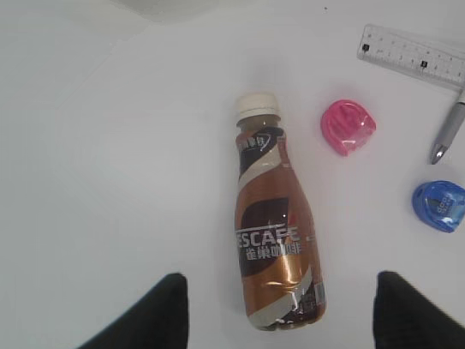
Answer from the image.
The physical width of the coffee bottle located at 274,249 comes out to 0.053m.
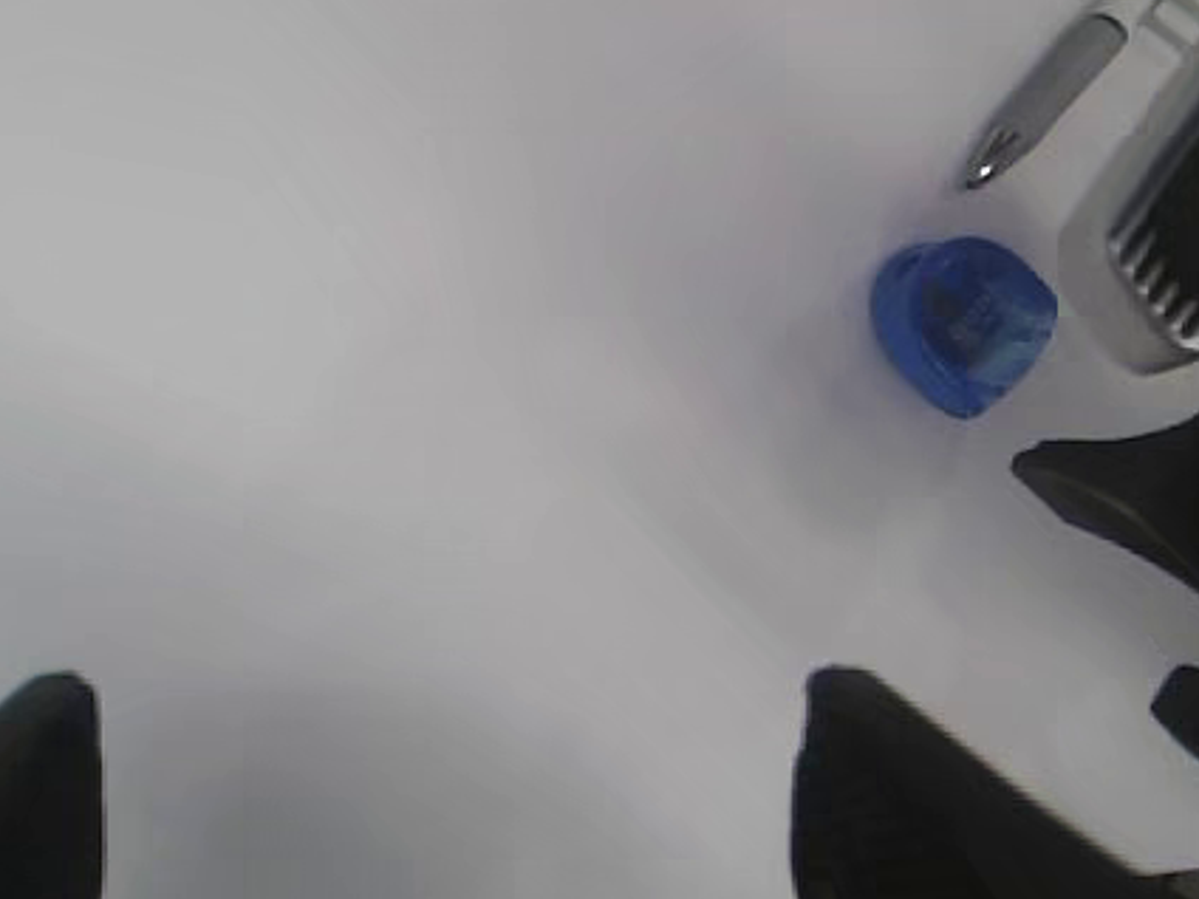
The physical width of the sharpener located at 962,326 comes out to 0.040m.
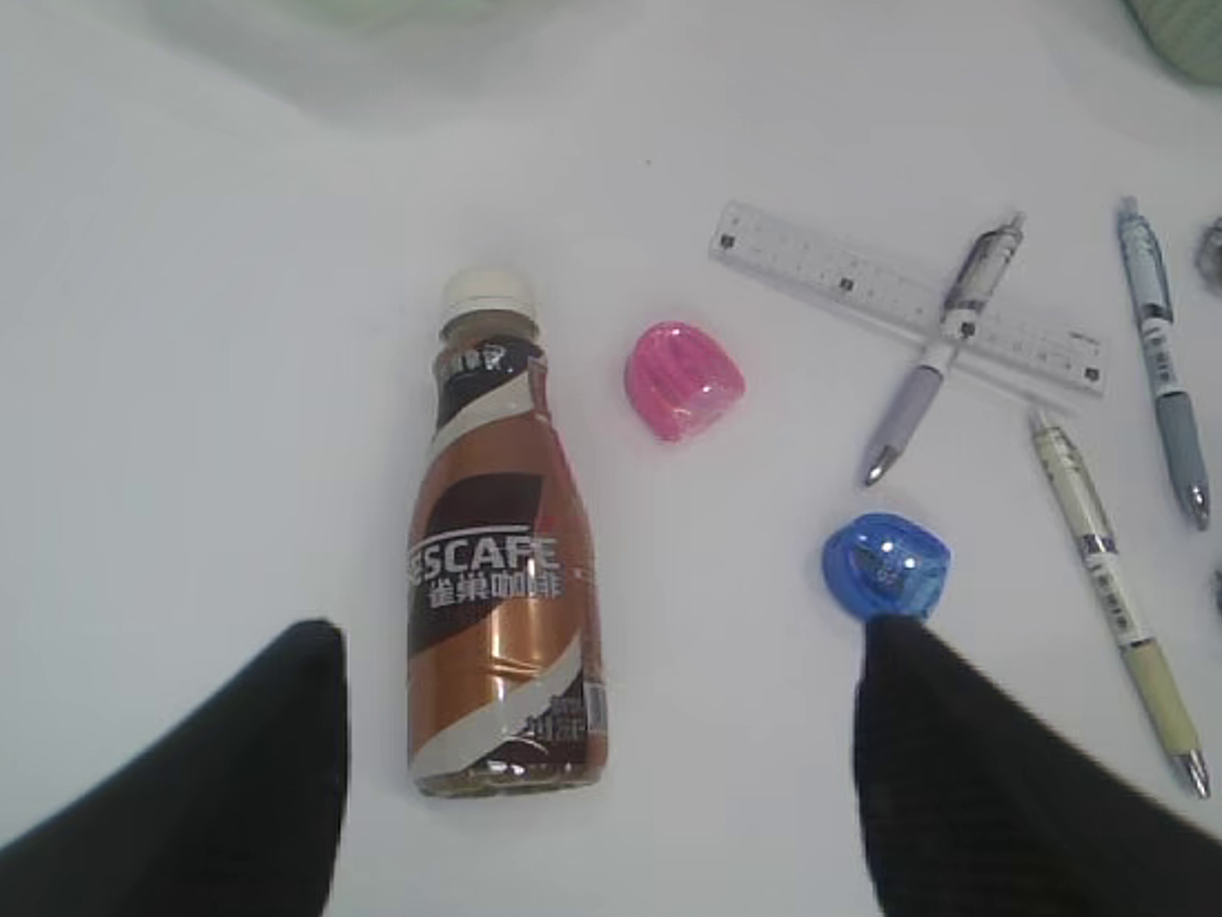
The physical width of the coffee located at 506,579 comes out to 0.054m.
